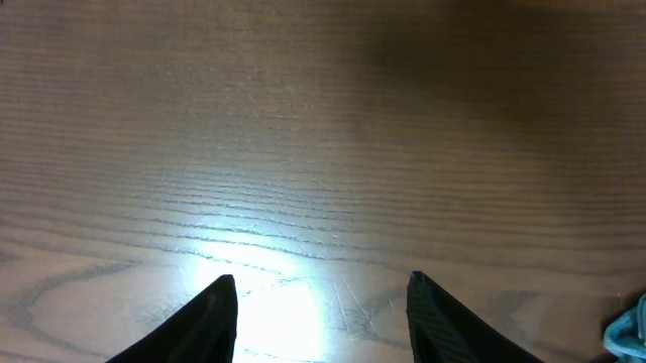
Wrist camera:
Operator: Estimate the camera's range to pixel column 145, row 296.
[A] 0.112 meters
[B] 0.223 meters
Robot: B
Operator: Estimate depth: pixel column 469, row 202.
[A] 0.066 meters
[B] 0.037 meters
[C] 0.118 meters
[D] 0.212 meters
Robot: D
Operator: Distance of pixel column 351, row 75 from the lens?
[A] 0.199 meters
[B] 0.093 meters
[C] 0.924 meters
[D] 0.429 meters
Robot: A
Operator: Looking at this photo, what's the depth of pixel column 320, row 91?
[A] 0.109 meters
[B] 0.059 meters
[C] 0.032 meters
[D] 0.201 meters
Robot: D
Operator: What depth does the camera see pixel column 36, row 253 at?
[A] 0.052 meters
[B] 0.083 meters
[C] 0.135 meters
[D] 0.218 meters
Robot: D
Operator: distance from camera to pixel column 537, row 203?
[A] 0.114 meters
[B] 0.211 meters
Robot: B
